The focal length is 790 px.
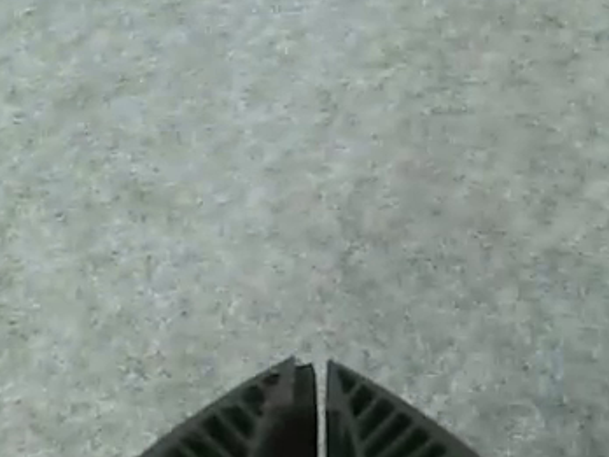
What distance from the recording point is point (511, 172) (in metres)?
0.210

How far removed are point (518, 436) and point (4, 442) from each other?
0.126m

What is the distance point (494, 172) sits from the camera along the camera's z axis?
0.693ft

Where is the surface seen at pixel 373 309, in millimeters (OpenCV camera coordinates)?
(17, 20, 200)

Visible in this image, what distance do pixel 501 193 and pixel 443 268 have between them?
26mm

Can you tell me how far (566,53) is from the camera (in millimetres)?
224

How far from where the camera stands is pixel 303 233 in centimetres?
21.3

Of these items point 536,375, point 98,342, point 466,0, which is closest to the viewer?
point 536,375

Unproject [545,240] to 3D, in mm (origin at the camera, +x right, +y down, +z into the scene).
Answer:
(61, 3, 200)

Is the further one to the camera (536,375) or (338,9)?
(338,9)

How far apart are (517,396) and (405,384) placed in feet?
0.088

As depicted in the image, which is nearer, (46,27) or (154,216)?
(154,216)

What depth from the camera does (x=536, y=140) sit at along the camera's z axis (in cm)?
21.3

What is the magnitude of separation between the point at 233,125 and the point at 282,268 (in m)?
0.048

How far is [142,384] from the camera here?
20.2 centimetres

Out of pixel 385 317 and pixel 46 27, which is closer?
pixel 385 317

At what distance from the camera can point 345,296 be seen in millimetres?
203

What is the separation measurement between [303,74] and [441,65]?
4.0 centimetres

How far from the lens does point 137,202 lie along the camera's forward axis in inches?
8.92

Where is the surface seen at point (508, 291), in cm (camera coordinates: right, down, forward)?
(5.1, 1.6, 19.6)

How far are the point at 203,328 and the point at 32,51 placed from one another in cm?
11.1

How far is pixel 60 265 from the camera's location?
22.2 cm

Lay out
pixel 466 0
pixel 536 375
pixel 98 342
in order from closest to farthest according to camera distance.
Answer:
pixel 536 375 → pixel 98 342 → pixel 466 0
